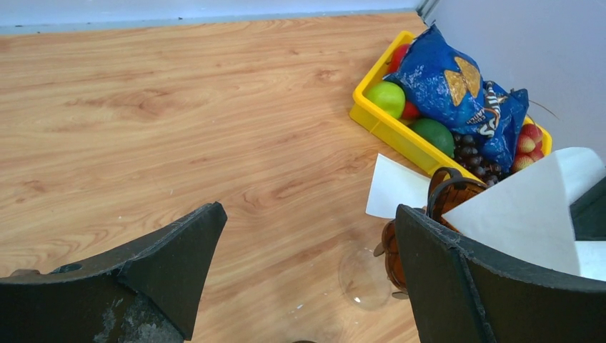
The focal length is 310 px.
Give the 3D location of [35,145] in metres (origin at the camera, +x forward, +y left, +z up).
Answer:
(0.372, 0.333, 0.035)

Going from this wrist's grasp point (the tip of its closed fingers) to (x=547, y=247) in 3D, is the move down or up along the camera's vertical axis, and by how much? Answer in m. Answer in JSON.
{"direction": "down", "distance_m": 0.023}

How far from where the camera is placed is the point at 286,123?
0.50 meters

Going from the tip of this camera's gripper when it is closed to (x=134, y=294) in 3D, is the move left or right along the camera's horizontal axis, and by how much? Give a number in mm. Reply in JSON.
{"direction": "left", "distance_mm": 42}

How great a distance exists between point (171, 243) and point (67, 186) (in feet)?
1.18

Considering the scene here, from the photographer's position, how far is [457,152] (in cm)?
53.6

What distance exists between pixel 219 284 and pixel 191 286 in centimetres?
27.6

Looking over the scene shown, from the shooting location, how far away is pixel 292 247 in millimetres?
416

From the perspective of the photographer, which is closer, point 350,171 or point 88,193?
point 88,193

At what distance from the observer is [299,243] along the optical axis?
0.42 metres

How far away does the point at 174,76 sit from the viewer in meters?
0.48

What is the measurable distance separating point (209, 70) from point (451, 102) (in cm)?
40.0

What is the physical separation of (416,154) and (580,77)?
0.39 m

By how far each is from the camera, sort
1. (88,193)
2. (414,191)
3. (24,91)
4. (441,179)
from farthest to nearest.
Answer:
(414,191), (24,91), (88,193), (441,179)

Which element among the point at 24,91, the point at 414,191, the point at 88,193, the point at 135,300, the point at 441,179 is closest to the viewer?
the point at 135,300

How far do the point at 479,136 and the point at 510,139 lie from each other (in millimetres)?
68

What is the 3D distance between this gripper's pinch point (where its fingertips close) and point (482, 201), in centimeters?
13.4

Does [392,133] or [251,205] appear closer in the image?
[251,205]

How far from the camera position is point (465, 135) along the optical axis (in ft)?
1.76

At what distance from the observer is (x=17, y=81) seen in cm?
39.9

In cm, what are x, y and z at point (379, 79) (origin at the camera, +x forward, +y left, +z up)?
(56.5, -13.0, 17.3)

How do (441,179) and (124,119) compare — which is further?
(124,119)

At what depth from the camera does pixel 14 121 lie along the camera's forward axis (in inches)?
14.84

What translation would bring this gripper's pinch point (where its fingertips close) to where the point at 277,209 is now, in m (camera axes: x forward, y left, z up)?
(0.284, 0.042, -0.031)

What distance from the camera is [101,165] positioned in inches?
15.21

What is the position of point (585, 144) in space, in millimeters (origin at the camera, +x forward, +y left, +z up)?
(617, -559, 60)

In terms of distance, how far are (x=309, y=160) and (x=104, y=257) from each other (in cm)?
41.0
